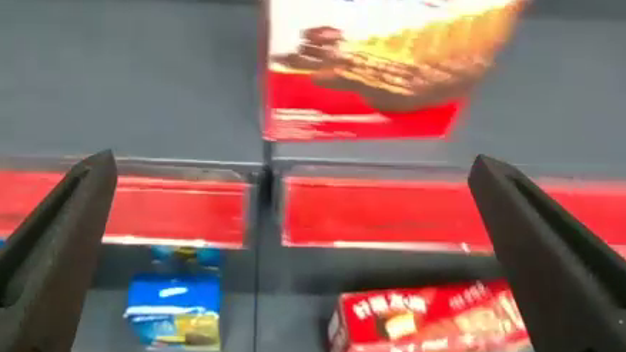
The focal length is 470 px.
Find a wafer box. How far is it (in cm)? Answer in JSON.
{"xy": [380, 26], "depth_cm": 18.8}
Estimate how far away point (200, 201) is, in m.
0.242
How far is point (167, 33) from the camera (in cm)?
30.1
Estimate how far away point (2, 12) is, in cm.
31.0
